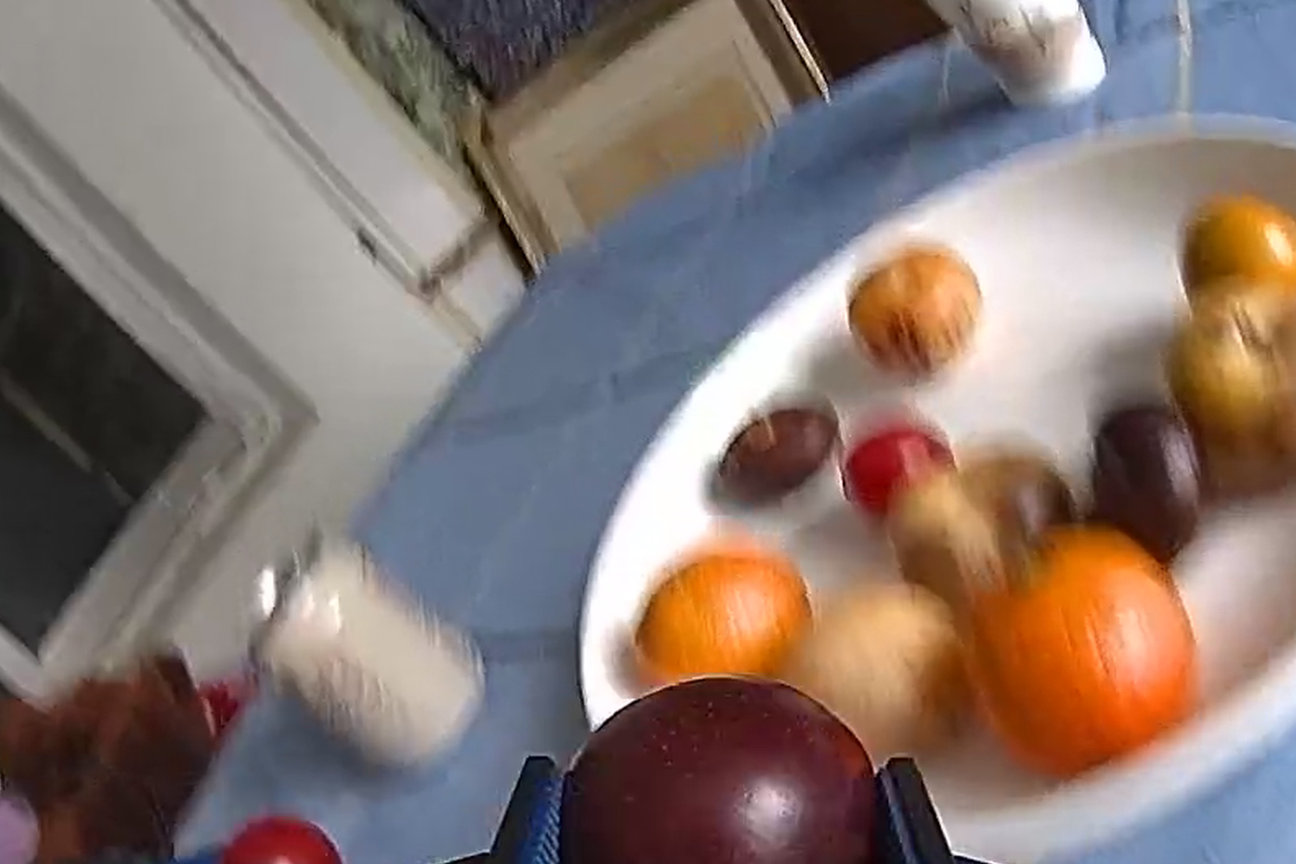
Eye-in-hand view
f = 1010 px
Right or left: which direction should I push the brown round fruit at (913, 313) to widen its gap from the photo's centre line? Right
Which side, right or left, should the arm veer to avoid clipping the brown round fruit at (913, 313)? Left
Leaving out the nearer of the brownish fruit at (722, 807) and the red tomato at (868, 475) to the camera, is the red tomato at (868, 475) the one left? Yes
